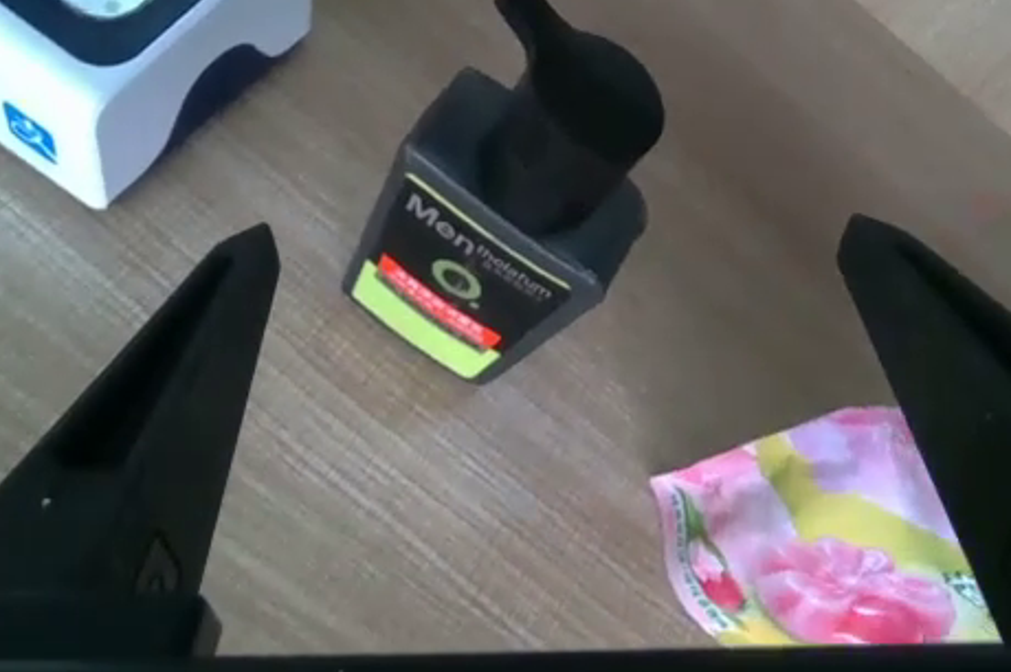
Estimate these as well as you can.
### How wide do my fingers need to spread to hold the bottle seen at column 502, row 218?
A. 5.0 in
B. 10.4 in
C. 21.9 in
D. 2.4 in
D

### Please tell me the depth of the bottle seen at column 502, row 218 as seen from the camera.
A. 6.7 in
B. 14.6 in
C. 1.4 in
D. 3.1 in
A

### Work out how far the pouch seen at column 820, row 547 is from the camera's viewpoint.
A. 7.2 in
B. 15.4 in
A

